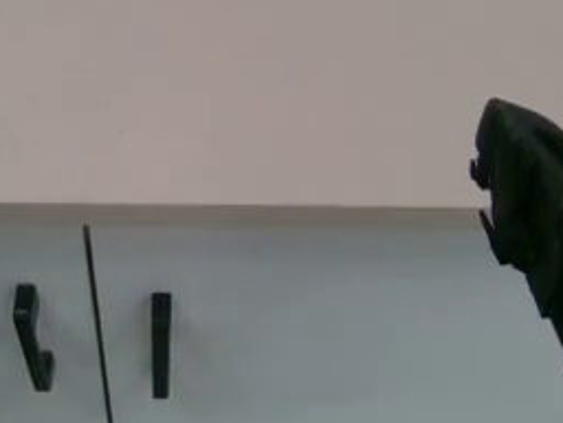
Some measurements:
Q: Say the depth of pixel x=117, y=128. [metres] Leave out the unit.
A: 0.373
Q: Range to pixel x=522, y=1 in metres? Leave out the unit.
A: 0.474
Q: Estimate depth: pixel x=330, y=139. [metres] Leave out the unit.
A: 0.388
